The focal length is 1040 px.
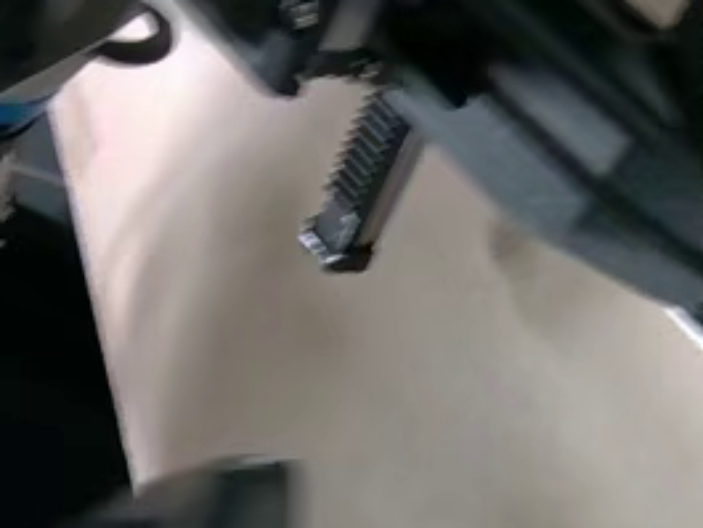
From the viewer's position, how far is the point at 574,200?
0.130 metres

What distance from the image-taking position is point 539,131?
134 millimetres

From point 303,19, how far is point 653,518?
11.7 cm

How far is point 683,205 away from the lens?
122 mm

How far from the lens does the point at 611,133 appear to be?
0.127 m

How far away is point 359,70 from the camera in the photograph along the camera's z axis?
155 mm

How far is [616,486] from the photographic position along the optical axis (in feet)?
0.675

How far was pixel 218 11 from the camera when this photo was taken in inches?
5.98

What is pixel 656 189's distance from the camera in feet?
0.405

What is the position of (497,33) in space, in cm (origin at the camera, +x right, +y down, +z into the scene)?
(2.0, -3.0, 14.0)

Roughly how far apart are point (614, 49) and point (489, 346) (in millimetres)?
125

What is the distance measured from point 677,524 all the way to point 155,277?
25.8cm

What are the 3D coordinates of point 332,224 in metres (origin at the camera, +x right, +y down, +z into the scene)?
(-0.003, -0.007, 0.196)

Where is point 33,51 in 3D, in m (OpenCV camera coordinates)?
(-0.037, -0.024, 0.130)

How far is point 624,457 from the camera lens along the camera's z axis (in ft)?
0.677
